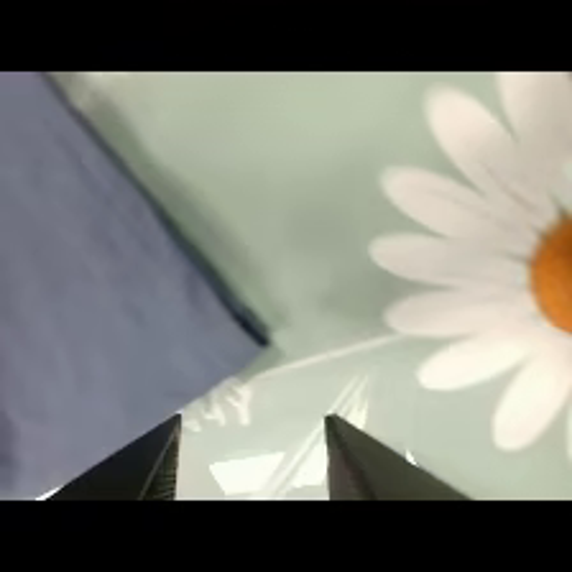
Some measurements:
- Using depth, how far is pixel x=128, y=399 from pixel x=450, y=274? In cm, please. Return JSON.
- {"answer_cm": 17.0}
- does pixel x=450, y=274 exceed 9 cm in distance from the camera
Return JSON.
- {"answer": true}
- Tell which is farther away: pixel x=320, y=233 or pixel x=128, y=399. Return JSON.
- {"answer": "pixel x=128, y=399"}
- Distance from camera to pixel x=154, y=187: does it exceed 10 cm? Return JSON.
- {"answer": true}
- Work out how far pixel x=192, y=203 is from pixel x=534, y=325. In cm, please. Return JSON.
- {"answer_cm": 11.6}
- Looking at this photo, what's the depth of pixel x=192, y=203? In cm, please. Return JSON.
- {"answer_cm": 20.6}
